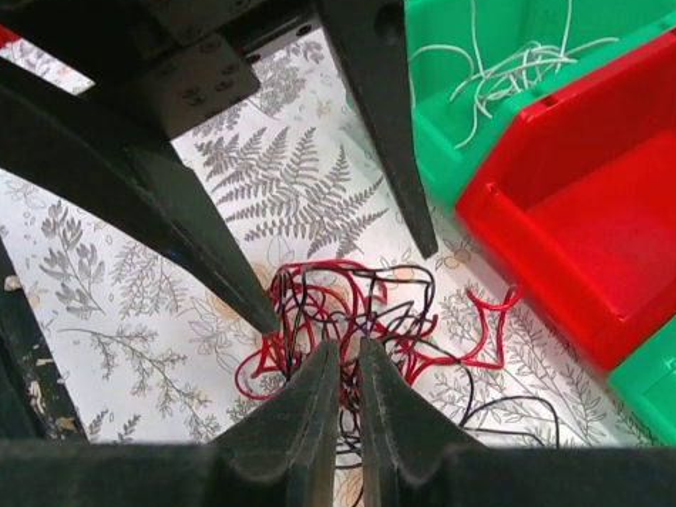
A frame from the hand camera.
I need the depth offset of the point at (239, 144) relative to the point at (127, 163), please. I need it in m. Leave out the unit.

0.266

Identify whichever of the point at (161, 221) and the point at (571, 40) lies farther from the camera.

point at (571, 40)

How far does the point at (328, 106) lie from the point of view of this shot? I need it in m. Leave out the unit.

0.424

how far the point at (127, 163) from the point at (328, 106)
I need it in m. Leave out the unit.

0.293

What's the range from the camera to the point at (632, 405)? I need it in m. Leave out the unit.

0.241

Not the pixel distance, the real one: how far is the point at (161, 221) from the point at (571, 40)? I need it in m. Leave out the unit.

0.349

